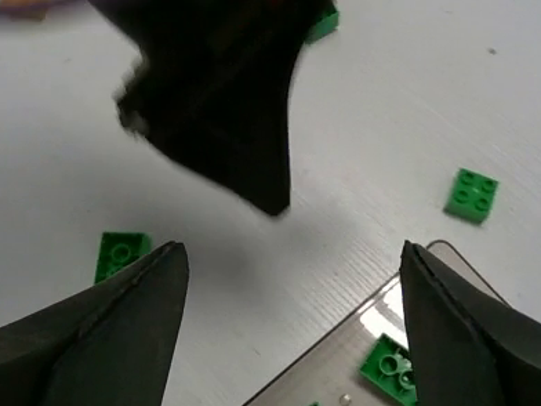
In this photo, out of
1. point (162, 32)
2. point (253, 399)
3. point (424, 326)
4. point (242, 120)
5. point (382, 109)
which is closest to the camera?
point (424, 326)

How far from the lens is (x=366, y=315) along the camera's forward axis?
39.2 centimetres

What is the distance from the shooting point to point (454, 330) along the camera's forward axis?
91 mm

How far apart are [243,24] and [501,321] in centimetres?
15.6

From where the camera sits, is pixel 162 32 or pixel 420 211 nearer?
pixel 162 32

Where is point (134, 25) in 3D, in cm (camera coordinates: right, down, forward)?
(-5.2, -6.8, 21.1)

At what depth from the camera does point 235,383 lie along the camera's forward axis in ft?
1.259

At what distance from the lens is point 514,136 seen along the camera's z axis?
16.97 inches

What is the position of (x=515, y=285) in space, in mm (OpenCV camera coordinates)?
(183, 62, 391)

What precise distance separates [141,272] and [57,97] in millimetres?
402

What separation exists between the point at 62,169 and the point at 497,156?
353 mm

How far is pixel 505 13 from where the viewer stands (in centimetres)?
47.2

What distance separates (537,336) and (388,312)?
0.317 m

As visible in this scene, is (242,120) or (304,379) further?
(304,379)

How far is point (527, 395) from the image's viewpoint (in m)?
0.060

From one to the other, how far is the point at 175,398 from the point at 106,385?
12.18 inches

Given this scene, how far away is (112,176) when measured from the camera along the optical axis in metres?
0.446

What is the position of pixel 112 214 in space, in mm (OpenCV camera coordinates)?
(-123, 9, 434)

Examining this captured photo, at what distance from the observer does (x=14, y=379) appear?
6.7 cm

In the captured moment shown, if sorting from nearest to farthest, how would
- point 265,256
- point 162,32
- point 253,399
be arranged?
point 162,32 → point 253,399 → point 265,256

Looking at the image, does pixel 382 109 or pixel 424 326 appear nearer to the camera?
pixel 424 326

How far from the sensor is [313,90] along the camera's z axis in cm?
45.9

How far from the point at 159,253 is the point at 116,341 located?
3.9cm
